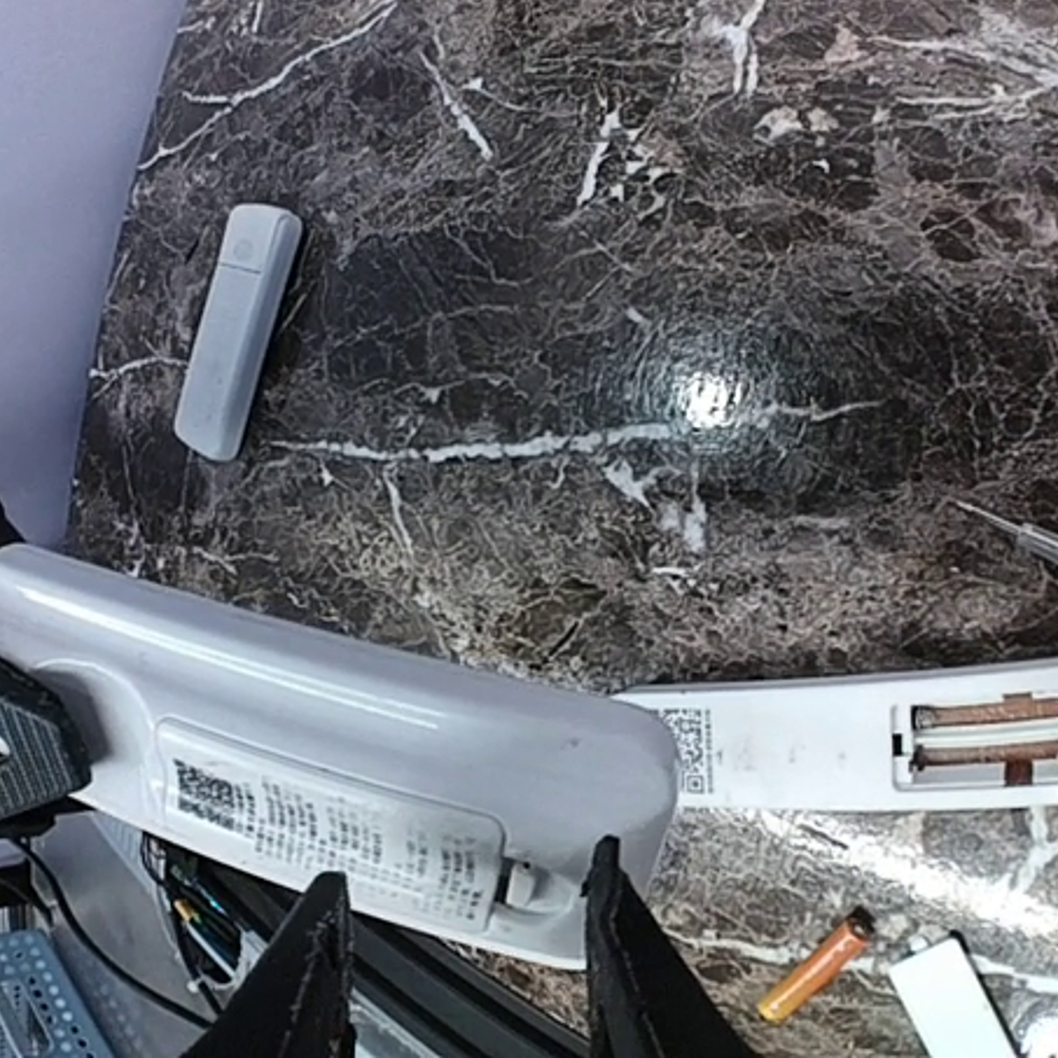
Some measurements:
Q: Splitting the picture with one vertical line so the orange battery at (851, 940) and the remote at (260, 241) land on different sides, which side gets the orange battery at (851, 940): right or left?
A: right
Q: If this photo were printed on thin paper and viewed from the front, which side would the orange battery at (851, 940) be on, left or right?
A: right
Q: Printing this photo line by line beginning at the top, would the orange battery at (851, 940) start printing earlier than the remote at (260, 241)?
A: no
